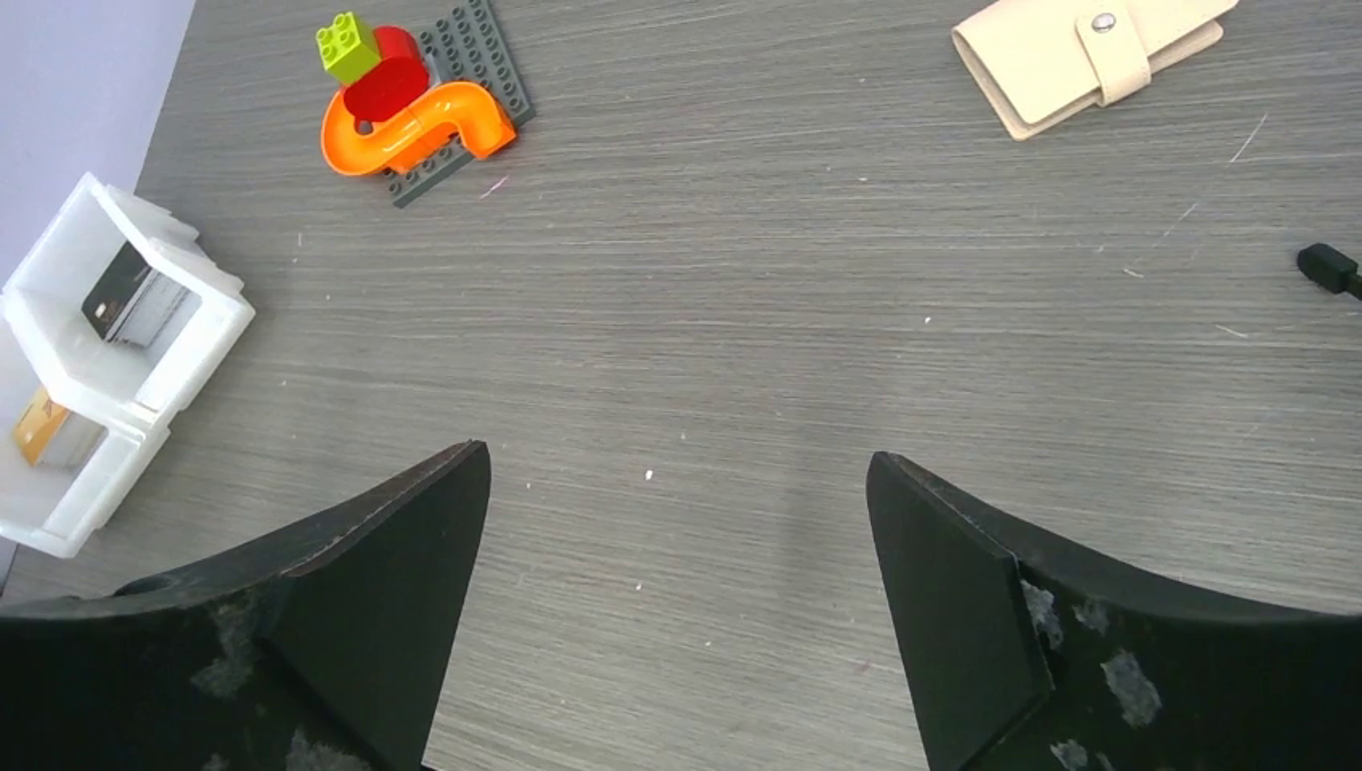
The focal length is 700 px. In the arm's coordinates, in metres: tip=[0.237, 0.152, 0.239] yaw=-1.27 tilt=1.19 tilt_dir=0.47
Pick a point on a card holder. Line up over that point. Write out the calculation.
Card holder: at (1062, 57)
Spot straight below the gripper: (852, 536)
Gap right in the image ≈ 0.123 m
Gap up in the image ≈ 0.234 m
Image right, in the arm's axes = (cos(yaw), sin(yaw)) = (cos(-1.27), sin(-1.27)) = (0.296, -0.955)
Image up, in the arm's axes = (-sin(yaw), cos(yaw)) = (0.955, 0.296)
Move = gap right · image right + gap up · image up = 0.123 · (0.296, -0.955) + 0.234 · (0.955, 0.296) = (0.260, -0.048) m
Target = tip + move = (0.237, 0.152) + (0.260, -0.048) = (0.497, 0.104) m
Length of the move = √(0.260² + (-0.048)²) = 0.264 m
Lined up to begin with (within 0.02 m)? 0.264 ≥ 0.02, so no
